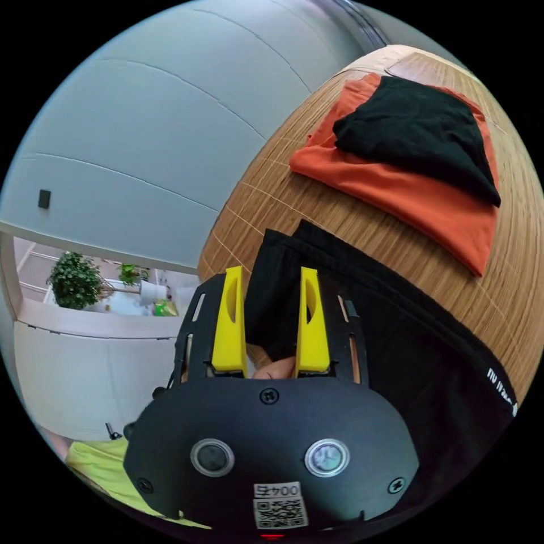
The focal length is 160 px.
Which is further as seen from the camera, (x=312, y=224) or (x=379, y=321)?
(x=312, y=224)

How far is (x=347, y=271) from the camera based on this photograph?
0.147 m

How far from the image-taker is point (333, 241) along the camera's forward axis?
159 mm

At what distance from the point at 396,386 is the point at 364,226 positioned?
0.163 metres

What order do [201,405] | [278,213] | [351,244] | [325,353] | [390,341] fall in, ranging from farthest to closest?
[278,213] → [351,244] → [390,341] → [325,353] → [201,405]

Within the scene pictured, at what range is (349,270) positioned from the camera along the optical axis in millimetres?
146

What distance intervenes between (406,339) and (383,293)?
0.048m

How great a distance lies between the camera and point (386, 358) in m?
0.112

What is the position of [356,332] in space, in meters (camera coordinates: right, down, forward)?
(0.043, 0.029, 0.072)

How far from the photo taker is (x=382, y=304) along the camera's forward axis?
12.4 cm

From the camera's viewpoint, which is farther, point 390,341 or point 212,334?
point 390,341

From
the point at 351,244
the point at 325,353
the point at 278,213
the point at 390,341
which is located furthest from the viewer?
the point at 278,213

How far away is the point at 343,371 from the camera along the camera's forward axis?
2.21 inches

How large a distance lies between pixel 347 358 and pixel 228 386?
0.051 metres

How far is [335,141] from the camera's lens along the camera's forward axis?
0.471 feet

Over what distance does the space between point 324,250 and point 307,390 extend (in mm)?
143

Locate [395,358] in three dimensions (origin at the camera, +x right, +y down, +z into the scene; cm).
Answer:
(11.3, 7.6, 10.6)

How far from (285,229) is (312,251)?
0.050 metres

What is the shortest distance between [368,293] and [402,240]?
2.49 inches

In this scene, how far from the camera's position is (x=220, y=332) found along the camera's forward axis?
0.072 metres

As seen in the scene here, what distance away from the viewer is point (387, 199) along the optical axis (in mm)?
123

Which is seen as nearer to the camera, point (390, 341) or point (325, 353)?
point (325, 353)

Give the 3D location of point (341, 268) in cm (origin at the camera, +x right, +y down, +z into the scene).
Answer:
(7.0, -0.7, 15.0)
